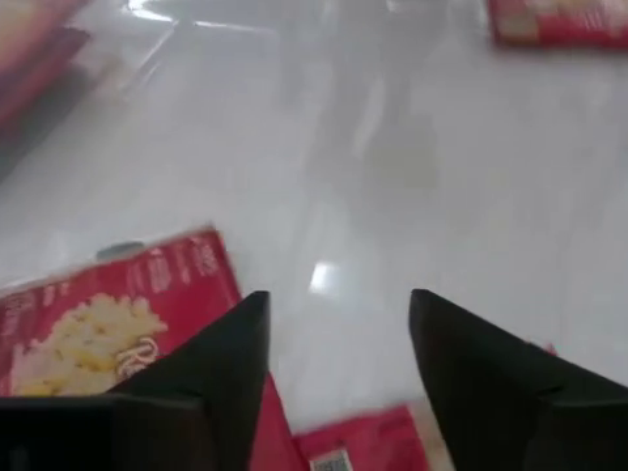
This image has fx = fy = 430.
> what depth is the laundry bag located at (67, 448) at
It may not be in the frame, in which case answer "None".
None
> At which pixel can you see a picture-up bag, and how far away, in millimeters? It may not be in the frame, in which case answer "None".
(104, 326), 176 millimeters
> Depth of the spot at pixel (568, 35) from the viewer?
324 millimeters, roughly.
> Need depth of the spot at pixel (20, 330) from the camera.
Approximately 176 millimeters.
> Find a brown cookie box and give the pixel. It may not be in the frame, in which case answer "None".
None
